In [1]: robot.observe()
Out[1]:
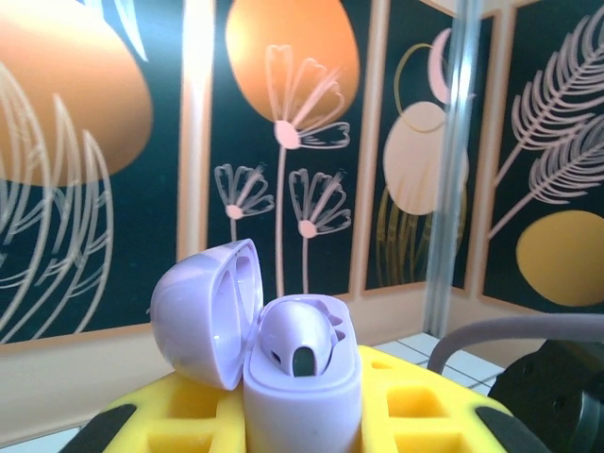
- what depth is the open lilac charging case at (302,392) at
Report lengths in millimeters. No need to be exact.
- 56 mm.
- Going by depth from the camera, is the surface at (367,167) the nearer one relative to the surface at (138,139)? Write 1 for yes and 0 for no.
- 0
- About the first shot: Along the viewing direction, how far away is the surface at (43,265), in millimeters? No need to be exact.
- 466 mm.
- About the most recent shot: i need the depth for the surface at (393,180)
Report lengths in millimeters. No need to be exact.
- 796 mm.
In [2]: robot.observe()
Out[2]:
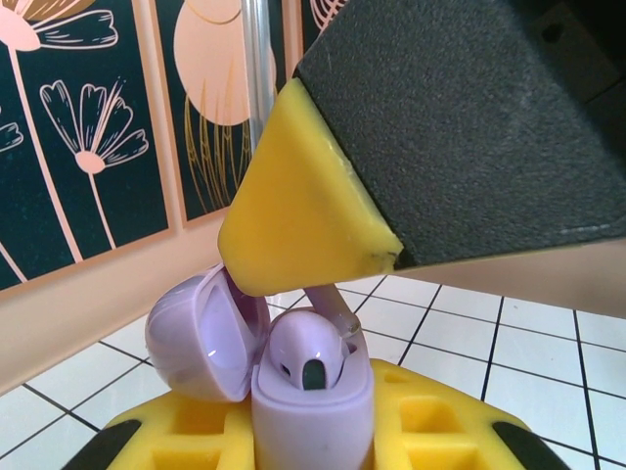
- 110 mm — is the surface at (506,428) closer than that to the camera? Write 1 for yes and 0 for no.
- 1
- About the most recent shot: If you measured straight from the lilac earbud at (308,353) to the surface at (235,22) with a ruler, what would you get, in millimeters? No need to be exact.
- 836 mm.
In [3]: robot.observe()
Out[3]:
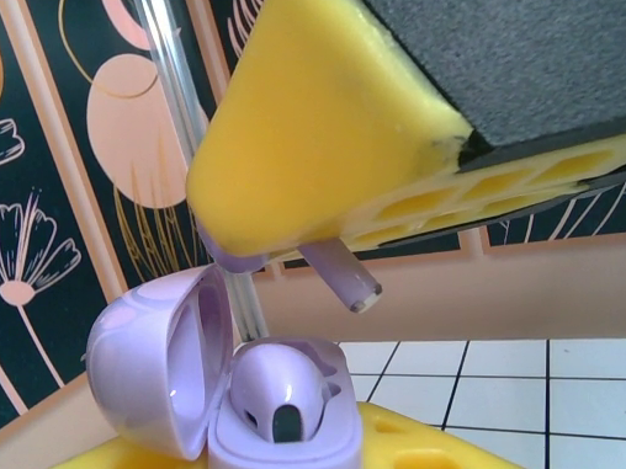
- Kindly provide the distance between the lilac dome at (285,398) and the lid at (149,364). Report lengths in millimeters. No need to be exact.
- 18 mm.
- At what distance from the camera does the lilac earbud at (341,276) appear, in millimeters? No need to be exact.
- 77 mm.
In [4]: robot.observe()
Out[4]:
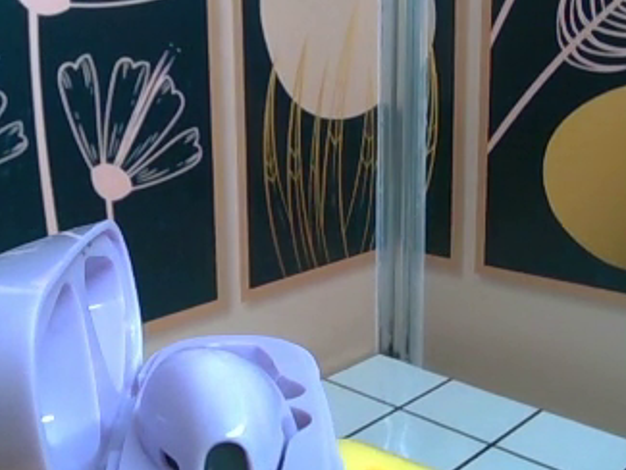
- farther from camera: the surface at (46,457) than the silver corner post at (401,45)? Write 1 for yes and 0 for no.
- 0
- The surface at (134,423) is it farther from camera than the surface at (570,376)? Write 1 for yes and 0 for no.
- 0
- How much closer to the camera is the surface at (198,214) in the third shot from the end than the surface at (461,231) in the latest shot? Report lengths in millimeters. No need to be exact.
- 153 mm.
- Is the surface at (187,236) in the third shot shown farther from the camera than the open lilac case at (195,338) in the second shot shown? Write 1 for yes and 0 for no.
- 1
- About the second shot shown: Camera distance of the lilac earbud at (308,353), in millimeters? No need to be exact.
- 62 mm.
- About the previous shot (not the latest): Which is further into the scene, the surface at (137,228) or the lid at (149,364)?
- The surface at (137,228).
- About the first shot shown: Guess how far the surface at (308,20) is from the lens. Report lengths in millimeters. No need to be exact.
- 630 mm.
